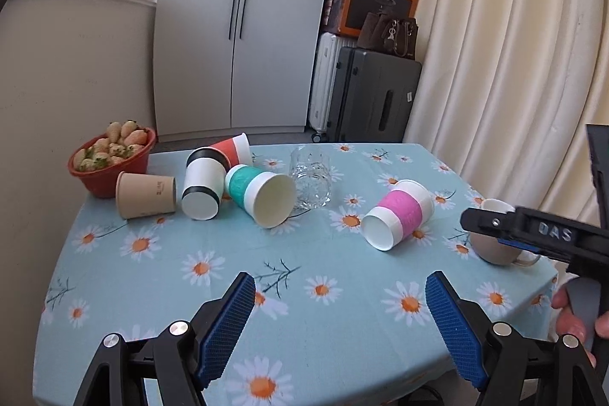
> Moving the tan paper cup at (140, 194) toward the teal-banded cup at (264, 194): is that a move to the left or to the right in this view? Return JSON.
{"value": "right"}
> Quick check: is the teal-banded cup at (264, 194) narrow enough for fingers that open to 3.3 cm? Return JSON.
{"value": false}
